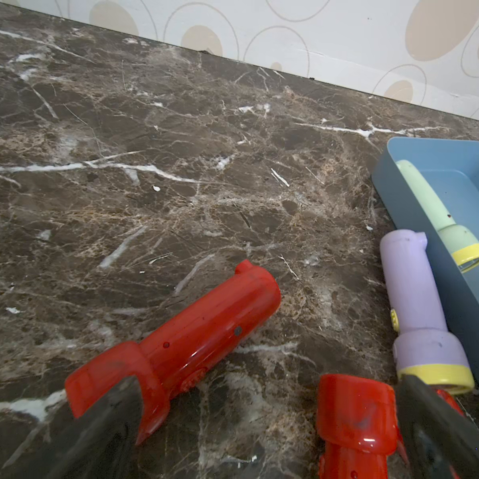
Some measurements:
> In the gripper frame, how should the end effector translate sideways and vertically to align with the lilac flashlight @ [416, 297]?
It's 11 cm right and 4 cm down.
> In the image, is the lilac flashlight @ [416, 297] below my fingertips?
No.
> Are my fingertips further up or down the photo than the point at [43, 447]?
The fingertips are further up in the photo.
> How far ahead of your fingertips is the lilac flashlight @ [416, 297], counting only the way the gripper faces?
Looks like 10 cm.
